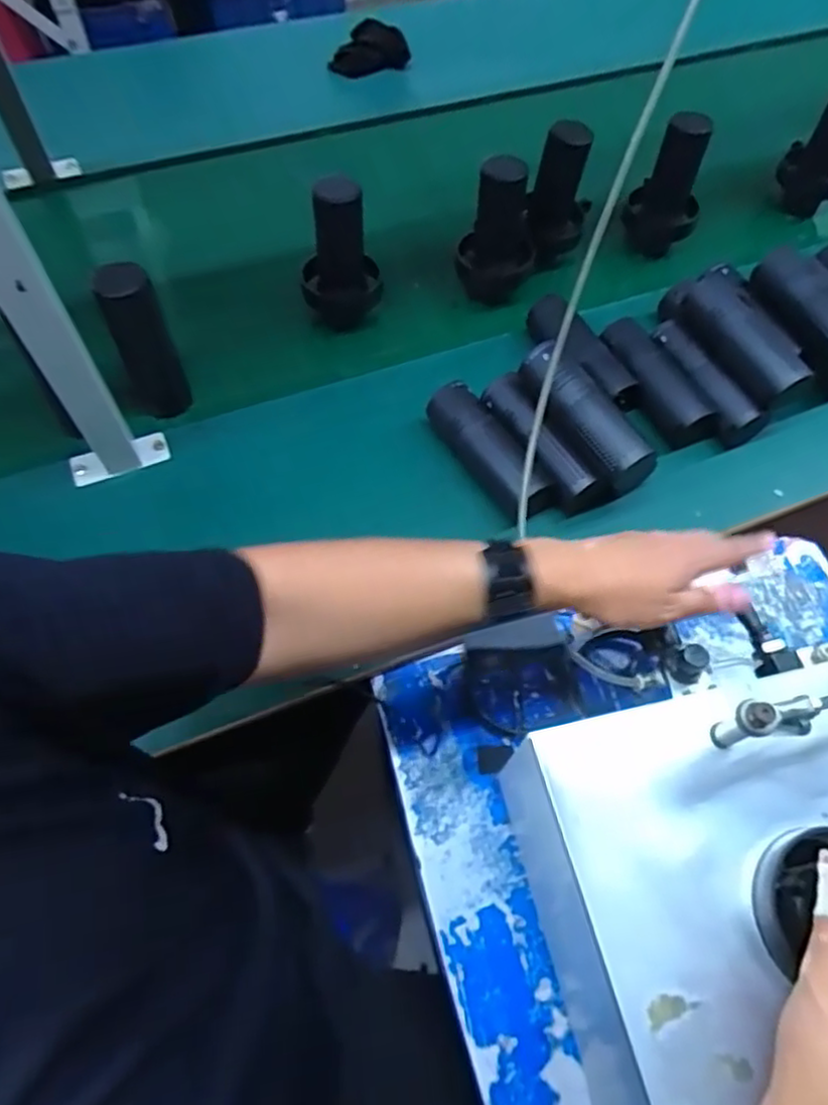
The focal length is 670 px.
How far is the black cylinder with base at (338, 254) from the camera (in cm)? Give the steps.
Edges: (319, 179), (352, 330)
Actual size ≈ 17.9 cm
Size in pixels = √((352 - 319)² + (330 - 179)²) = 155 px
Distance = focal length · actual size / size in pixels = 670 · 17.9 / 155 = 77.4 cm
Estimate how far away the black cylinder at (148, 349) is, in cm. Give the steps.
Edges: (114, 262), (175, 416)
Actual size ≈ 17.4 cm
Size in pixels = √((175 - 114)² + (416 - 262)²) = 166 px
Distance = focal length · actual size / size in pixels = 670 · 17.4 / 166 = 70.2 cm
